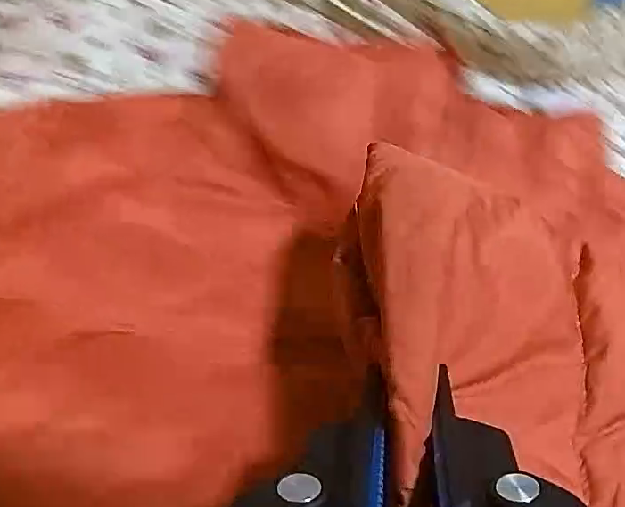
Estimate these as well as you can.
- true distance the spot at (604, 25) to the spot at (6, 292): 97.8 cm
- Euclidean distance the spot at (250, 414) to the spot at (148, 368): 3.3 cm
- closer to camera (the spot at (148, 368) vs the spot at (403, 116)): the spot at (148, 368)
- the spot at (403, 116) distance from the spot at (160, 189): 10.7 cm
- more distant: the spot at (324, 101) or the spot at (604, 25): the spot at (604, 25)
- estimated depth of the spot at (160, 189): 21.9 cm
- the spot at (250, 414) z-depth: 14.7 cm
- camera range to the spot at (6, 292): 16.6 cm
